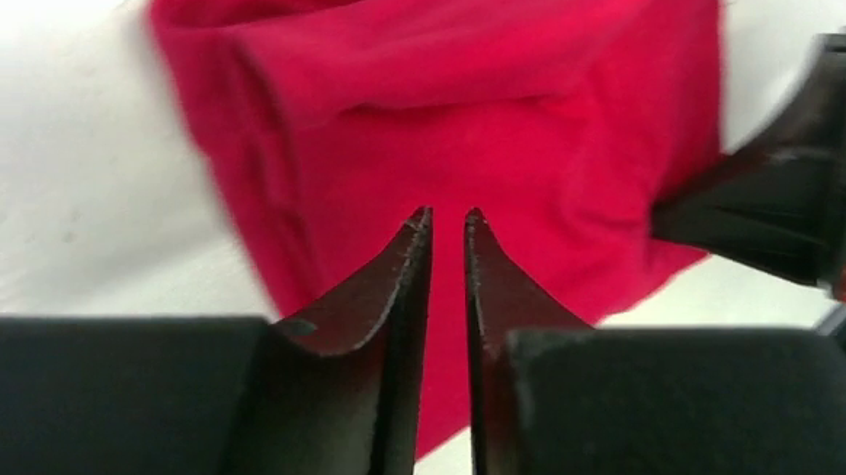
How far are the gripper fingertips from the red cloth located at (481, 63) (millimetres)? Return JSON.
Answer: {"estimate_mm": 68}
